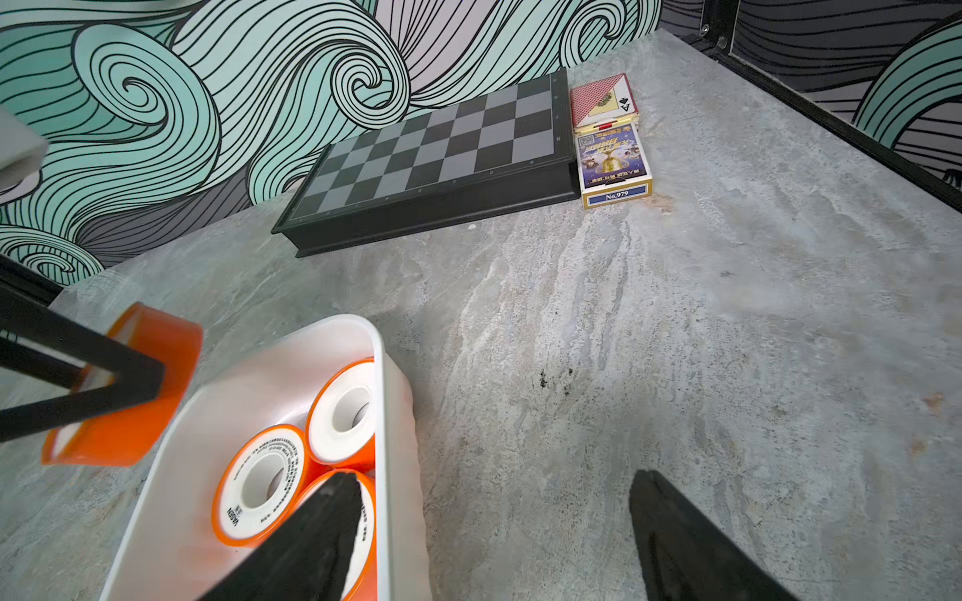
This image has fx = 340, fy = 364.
<question>If we only count the gripper's forward direction, how far is the white storage box located at x=172, y=560 from the fingertips? Tell me briefly.</question>
<answer>Roughly 4.6 cm.</answer>
<question>What lateral offset separates the orange-rimmed sealing tape located at x=272, y=470 from the gripper's fingertips? Tell me briefly.</question>
<answer>I'd say 15.0 cm left.</answer>
<question>Gripper-to-white storage box located at x=172, y=560 alignment offset, please. Reply in plain English.</question>
<answer>Needs 18.2 cm left and 12.4 cm down to point at the white storage box located at x=172, y=560.</answer>
<question>Need depth of the orange-rimmed sealing tape located at x=272, y=470 from the camera. Tell me briefly.</question>
<answer>Roughly 23.2 cm.</answer>
<question>How far ahead of the fingertips is the orange-rimmed white-faced spool located at x=111, y=439, measured along the gripper's pointing direction? Tell me briefly.</question>
<answer>4.7 cm in the pointing direction.</answer>
